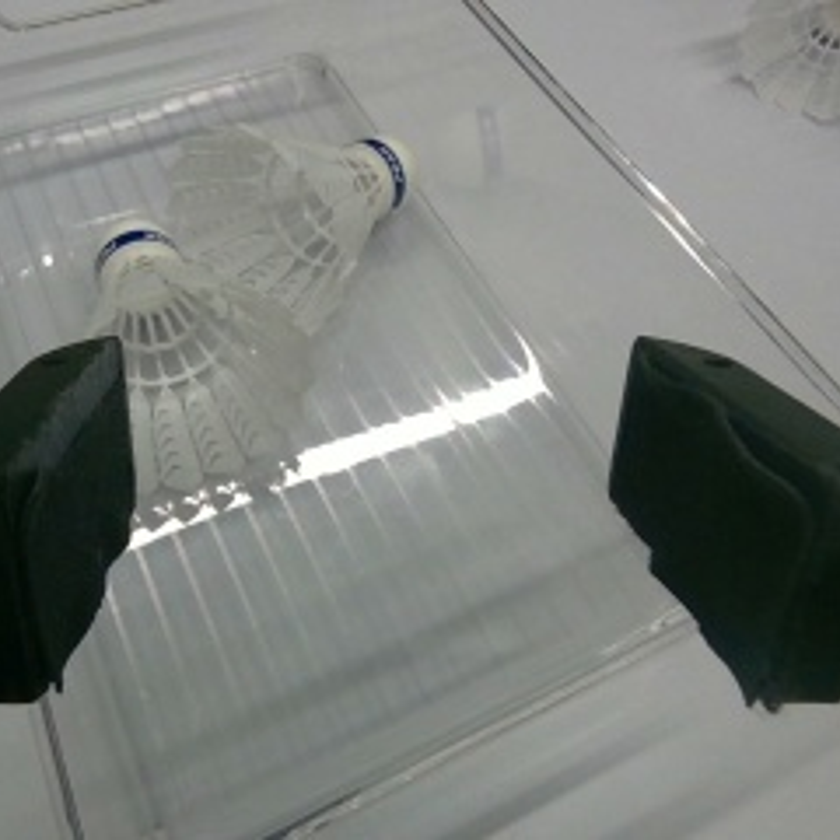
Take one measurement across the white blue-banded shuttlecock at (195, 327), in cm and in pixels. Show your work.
Physical size ≈ 7.2 cm
Opposite edges: (167, 235), (239, 473)
Size in the image = √((239 - 167)² + (473 - 235)²) = 249 px
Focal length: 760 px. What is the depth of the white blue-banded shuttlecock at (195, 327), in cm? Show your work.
Distance from the camera = focal length × physical size / size in the image = 760 × 7.2 / 249 = 22.0 cm
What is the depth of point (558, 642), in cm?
19.8
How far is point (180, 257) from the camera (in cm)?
22.1
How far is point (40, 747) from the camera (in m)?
0.177
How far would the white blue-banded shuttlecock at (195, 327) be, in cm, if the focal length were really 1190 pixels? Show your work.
Distance from the camera = focal length × physical size / size in the image = 1190 × 7.2 / 249 = 34.4 cm
